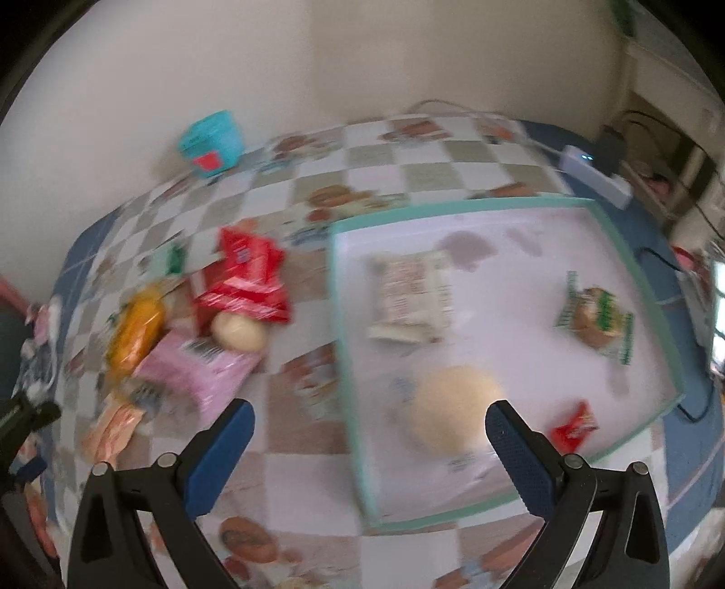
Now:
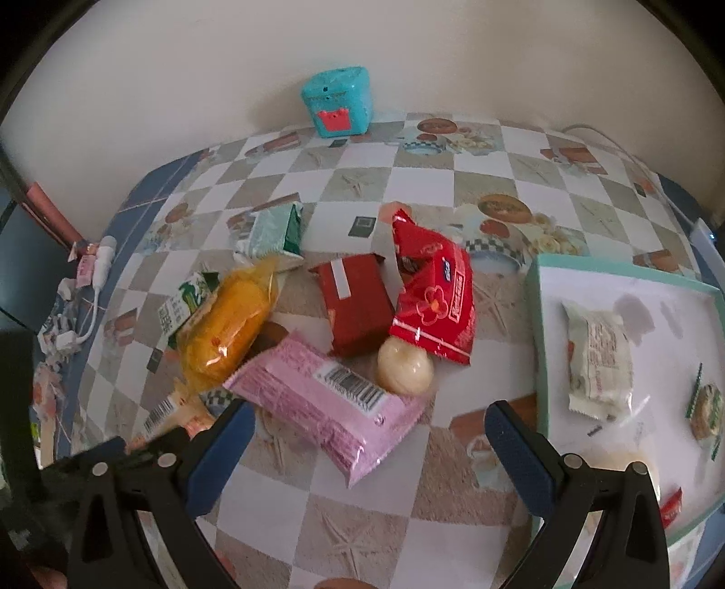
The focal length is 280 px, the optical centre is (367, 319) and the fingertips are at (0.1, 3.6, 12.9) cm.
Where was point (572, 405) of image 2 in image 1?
[374, 333]
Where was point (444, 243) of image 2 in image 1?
[244, 239]
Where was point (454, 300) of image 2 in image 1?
[251, 275]
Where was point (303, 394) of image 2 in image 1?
[171, 362]
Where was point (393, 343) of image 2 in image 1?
[221, 315]
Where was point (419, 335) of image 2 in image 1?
[230, 305]
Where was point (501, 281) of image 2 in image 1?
[321, 253]
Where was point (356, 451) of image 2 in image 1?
[203, 395]
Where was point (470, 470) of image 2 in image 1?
[301, 405]
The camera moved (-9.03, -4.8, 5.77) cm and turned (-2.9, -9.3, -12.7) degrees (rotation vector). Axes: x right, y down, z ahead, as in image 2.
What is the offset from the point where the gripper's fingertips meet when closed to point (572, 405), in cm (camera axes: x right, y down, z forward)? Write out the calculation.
In image 1: (374, 333)
Lens distortion: too large to triangulate
Estimated depth ≈ 12.9 cm
Right of the camera ≈ 12.3 cm
Down from the camera ≈ 5.2 cm
From the fingertips = (right, down, depth) − fingertips = (12.3, 5.2, 12.9) − (0.1, 3.6, 12.9) = (12.2, 1.6, 0.0) cm
Between the fingers? no
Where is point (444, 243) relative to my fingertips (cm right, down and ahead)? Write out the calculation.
In image 1: (244, 239)
Lens distortion: too large to triangulate
Estimated depth ≈ 14.9 cm
Right of the camera ≈ 4.3 cm
Down from the camera ≈ -4.3 cm
From the fingertips = (right, down, depth) − fingertips = (4.3, -4.3, 14.9) − (0.1, 3.6, 12.9) = (4.2, -7.9, 2.0) cm
Between the fingers? no
